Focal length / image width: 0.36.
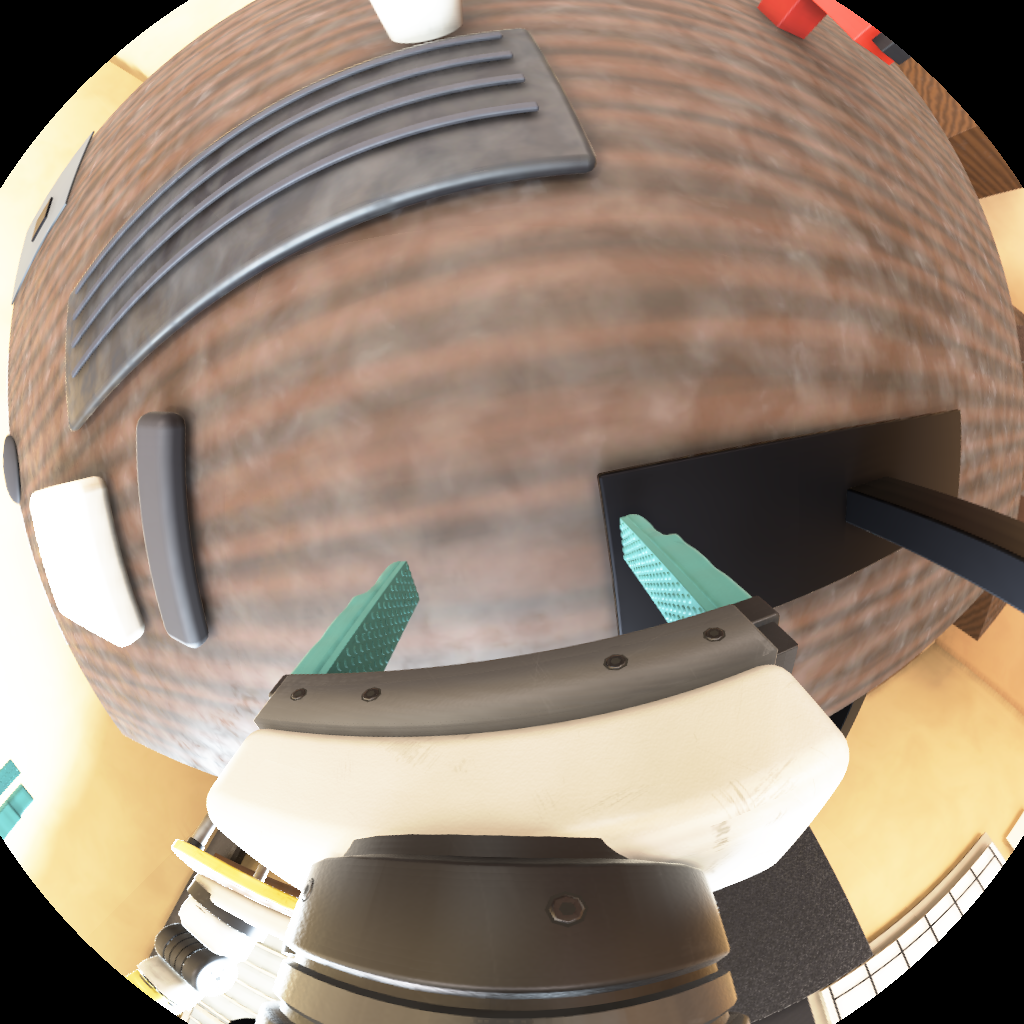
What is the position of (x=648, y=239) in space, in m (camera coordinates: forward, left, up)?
(0.161, -0.079, 0.159)

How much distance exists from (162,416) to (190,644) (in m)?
0.19

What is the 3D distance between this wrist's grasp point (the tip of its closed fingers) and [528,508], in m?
0.03

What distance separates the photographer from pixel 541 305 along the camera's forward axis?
0.573 feet

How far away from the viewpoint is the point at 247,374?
0.603 feet

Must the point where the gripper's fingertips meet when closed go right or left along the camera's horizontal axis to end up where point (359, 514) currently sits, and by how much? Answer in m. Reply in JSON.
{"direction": "left", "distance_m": 0.094}

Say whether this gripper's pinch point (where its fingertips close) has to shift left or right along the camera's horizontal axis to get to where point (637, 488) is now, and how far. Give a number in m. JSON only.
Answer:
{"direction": "right", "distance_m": 0.066}

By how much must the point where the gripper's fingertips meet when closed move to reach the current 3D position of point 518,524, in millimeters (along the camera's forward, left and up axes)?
(22, -2, 18)

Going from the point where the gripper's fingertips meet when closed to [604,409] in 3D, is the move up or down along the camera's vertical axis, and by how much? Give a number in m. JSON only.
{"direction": "up", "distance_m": 0.081}

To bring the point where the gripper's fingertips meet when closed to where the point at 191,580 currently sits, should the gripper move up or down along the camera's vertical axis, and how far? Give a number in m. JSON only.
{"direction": "down", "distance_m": 0.030}

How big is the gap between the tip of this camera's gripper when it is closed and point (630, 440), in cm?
9.1

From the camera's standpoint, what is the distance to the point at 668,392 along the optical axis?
7.28 inches

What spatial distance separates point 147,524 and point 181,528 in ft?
0.11

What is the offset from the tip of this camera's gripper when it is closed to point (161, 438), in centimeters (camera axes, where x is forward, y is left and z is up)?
(-1.7, 24.6, 7.6)

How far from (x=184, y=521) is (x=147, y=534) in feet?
0.13

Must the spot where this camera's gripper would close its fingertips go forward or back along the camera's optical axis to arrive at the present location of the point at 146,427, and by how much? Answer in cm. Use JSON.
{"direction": "back", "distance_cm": 2.1}

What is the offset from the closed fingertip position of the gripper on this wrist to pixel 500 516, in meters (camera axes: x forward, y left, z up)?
(0.021, 0.008, 0.023)

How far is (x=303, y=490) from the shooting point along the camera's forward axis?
20.3 cm

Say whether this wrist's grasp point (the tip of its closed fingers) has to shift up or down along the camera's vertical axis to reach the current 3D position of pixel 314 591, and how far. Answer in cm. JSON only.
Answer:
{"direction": "down", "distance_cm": 2.9}

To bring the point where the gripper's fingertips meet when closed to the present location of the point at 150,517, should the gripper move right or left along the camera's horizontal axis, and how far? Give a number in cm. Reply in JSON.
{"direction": "left", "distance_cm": 27.6}
